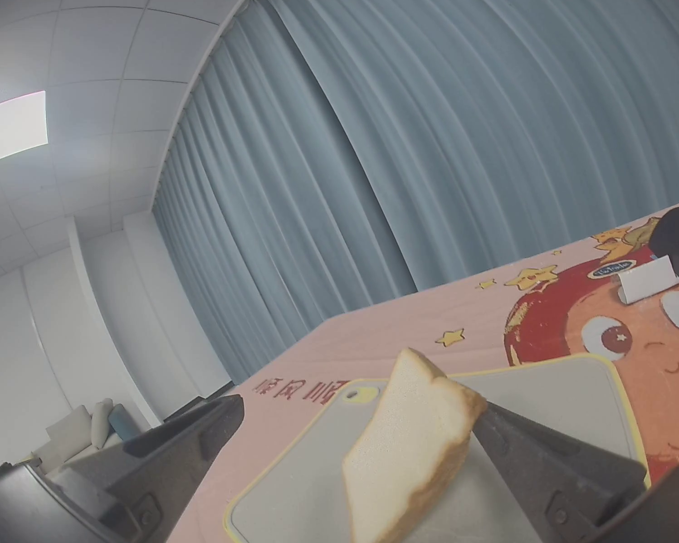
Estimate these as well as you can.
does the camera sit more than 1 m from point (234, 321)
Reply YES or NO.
YES
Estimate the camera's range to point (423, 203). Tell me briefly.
About 0.89 m.
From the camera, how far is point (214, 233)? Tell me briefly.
I'd estimate 1.93 m.
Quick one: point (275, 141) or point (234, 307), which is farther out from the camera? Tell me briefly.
It would be point (234, 307).
